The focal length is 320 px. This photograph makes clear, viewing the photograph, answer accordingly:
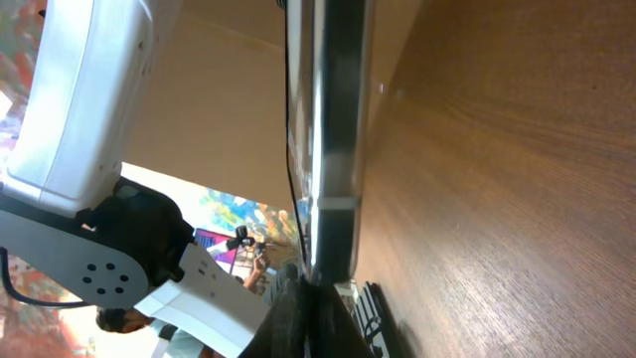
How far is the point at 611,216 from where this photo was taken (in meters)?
0.247

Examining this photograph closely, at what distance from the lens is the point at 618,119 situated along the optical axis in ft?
0.856

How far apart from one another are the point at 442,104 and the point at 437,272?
0.271 m

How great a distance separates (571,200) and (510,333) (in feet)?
0.446

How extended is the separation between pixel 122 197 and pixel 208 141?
1.934 feet

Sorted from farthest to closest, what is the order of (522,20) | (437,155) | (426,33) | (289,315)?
(426,33)
(437,155)
(522,20)
(289,315)

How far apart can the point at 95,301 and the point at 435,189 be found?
43.1cm

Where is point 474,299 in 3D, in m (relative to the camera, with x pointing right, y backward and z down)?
(0.176, -0.354, 0.135)

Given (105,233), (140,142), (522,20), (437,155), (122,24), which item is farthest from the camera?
(140,142)

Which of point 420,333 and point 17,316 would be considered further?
point 17,316

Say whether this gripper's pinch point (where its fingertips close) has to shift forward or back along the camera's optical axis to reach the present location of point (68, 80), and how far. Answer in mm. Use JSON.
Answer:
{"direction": "forward", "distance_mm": 107}

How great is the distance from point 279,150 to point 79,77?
0.671 metres

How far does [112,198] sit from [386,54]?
706 mm

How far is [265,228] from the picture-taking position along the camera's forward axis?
263.7cm

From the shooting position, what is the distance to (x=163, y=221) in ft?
0.950

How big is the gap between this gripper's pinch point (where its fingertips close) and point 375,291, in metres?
0.516

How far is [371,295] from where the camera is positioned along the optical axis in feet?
1.837

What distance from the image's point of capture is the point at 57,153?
0.718 feet

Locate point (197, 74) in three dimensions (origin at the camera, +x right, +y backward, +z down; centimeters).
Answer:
(-29.0, -79.0, -25.5)

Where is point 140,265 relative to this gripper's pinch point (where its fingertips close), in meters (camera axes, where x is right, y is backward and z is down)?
(-0.133, -0.150, 0.032)

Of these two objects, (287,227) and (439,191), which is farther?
(287,227)

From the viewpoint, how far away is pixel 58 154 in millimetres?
219

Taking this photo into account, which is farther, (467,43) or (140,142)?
(140,142)

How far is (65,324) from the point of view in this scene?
2832 mm

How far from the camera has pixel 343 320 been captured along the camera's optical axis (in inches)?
2.66

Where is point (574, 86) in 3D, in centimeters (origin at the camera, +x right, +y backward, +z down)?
(24.9, -30.6, -8.8)

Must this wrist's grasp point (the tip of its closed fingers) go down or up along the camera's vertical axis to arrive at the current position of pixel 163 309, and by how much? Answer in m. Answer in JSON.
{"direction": "down", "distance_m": 0.082}
